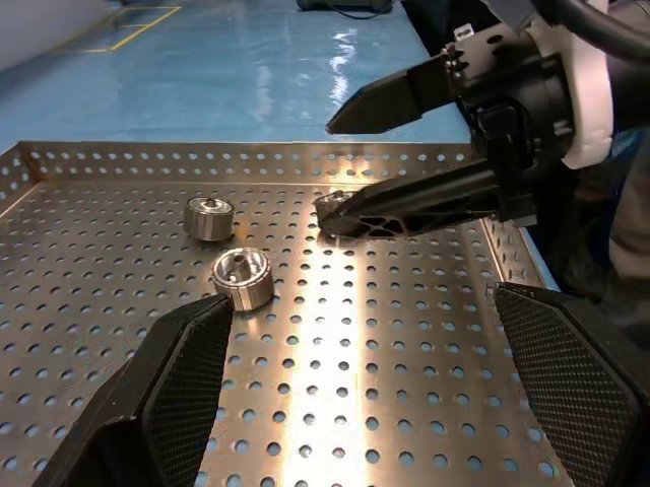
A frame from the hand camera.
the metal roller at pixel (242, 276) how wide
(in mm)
About 34mm, judging by the image.
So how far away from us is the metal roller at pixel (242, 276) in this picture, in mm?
Looks like 238mm.
